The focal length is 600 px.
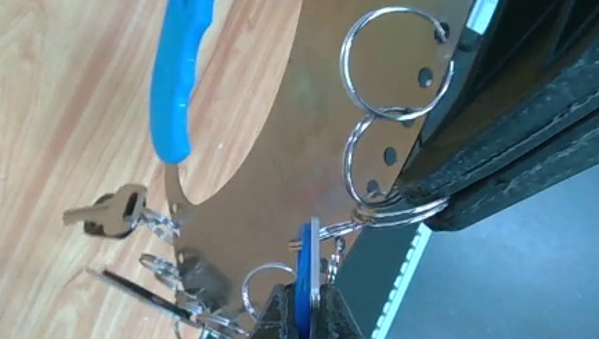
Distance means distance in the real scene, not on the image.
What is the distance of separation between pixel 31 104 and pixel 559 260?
1.376 feet

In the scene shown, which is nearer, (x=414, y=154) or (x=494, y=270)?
(x=414, y=154)

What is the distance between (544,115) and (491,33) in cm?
3.7

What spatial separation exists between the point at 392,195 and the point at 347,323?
29 millimetres

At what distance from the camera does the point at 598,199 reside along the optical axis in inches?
20.19

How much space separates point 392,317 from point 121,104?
0.241 metres

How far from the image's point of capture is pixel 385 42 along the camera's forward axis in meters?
0.125

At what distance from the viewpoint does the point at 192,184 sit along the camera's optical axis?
377 mm

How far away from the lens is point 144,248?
369mm

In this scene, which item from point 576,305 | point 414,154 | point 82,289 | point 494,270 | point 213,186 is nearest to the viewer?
point 414,154

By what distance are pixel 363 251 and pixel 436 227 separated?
0.299 meters

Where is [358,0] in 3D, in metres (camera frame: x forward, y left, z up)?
(0.125, -0.012, 0.034)

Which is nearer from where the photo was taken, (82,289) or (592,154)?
(592,154)

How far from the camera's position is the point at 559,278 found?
1.643ft

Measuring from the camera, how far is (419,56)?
0.402 ft

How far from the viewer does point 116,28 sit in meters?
0.356

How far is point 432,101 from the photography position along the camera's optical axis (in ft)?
0.410

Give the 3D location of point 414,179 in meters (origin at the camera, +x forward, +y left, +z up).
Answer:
(0.126, -0.024, -0.002)

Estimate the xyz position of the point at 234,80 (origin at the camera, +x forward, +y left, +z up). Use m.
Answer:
(0.385, 0.041, 0.055)

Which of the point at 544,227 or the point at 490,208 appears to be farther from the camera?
the point at 544,227

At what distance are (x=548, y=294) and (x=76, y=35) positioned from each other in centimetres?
41.2

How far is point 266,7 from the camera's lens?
1.280 ft

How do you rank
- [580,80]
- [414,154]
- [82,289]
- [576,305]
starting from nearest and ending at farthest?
[580,80] < [414,154] < [82,289] < [576,305]
